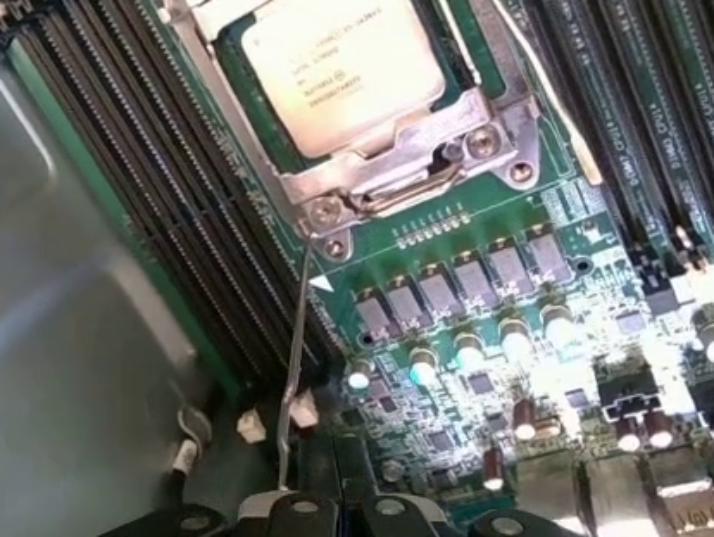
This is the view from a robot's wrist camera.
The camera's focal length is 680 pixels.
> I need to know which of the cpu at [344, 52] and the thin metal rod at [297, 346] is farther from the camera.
the thin metal rod
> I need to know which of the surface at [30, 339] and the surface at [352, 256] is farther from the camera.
the surface at [352, 256]
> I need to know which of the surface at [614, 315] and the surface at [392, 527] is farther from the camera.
the surface at [614, 315]
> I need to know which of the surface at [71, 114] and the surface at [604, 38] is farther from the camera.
the surface at [71, 114]
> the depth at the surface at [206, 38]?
roughly 17.6 cm
